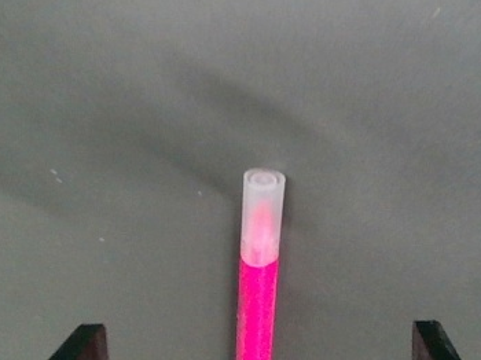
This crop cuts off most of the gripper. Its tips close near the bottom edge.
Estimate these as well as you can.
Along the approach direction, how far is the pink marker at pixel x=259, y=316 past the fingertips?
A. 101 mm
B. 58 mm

B

